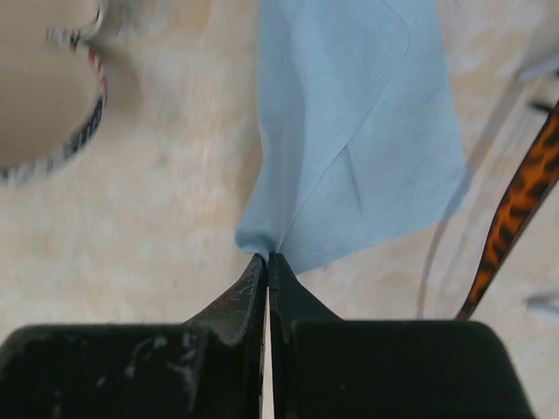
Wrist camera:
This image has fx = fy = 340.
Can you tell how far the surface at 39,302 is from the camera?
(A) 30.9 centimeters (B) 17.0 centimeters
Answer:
B
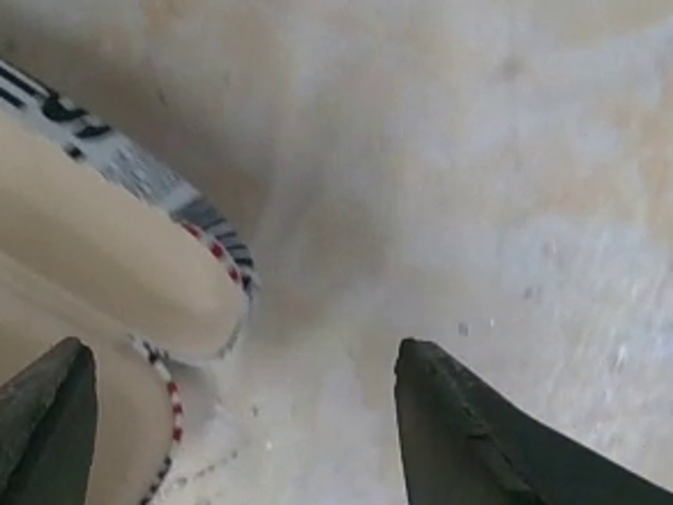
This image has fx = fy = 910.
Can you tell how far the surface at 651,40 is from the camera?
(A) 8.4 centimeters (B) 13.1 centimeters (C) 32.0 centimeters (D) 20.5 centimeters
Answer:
D
